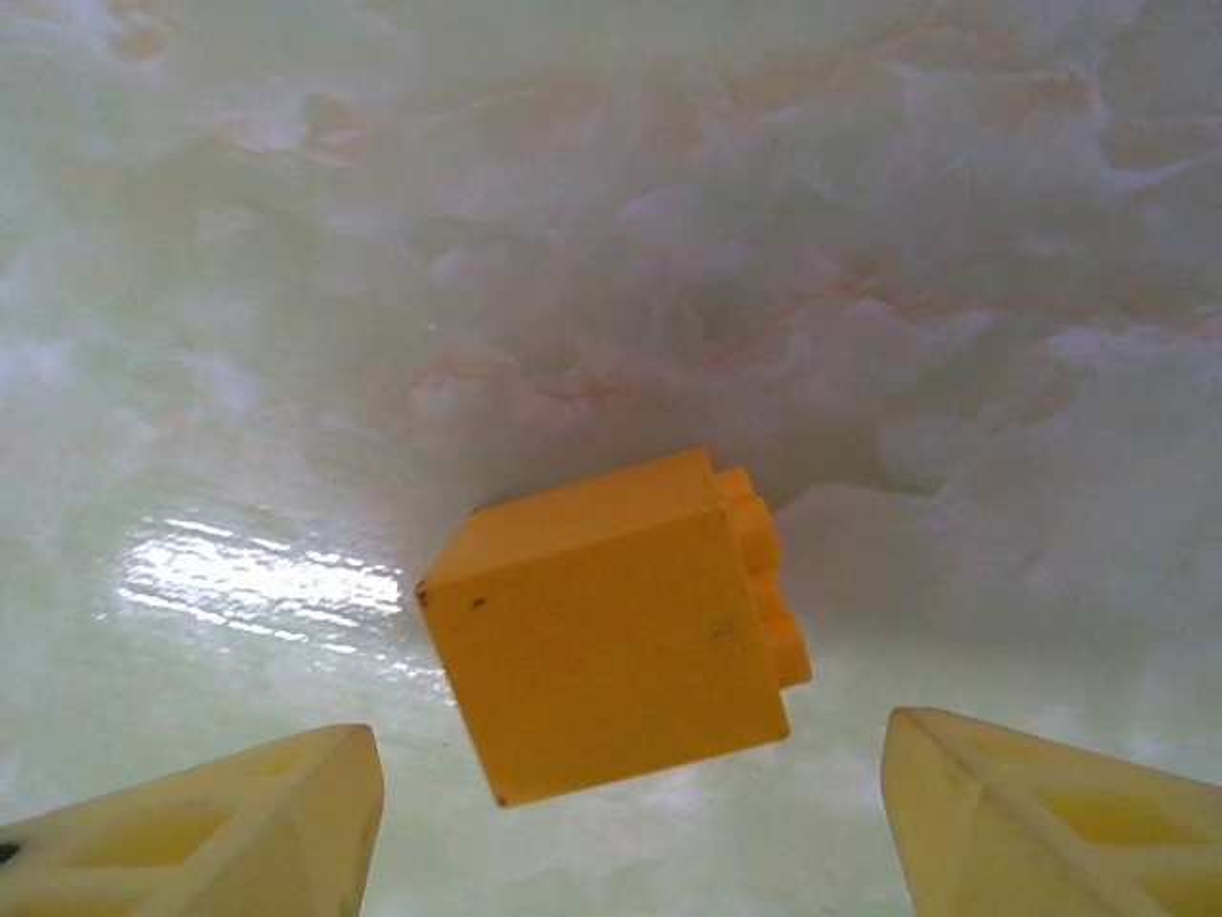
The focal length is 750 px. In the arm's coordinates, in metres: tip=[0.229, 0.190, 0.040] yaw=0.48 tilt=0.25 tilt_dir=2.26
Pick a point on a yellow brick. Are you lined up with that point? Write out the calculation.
Yellow brick: at (611, 642)
Where the gripper would land: (630, 751)
Offset right in the image ≈ -0.002 m
Offset up in the image ≈ 0.016 m
Image right, in the arm's axes = (cos(yaw), sin(yaw)) = (cos(0.48), sin(0.48)) = (0.887, 0.462)
Image up, in the arm's axes = (-sin(yaw), cos(yaw)) = (-0.462, 0.887)
Move = offset right * image right + offset up * image up = -0.002 * (0.887, 0.462) + 0.016 * (-0.462, 0.887) = (-0.009, 0.013) m
Goal = tip + move = (0.229, 0.190) + (-0.009, 0.013) = (0.220, 0.203) m
Length of the move = sqrt((-0.009)^2 + 0.013^2) = 0.016 m
Lined up (within 0.02 m)? 0.016 < 0.02, so yes
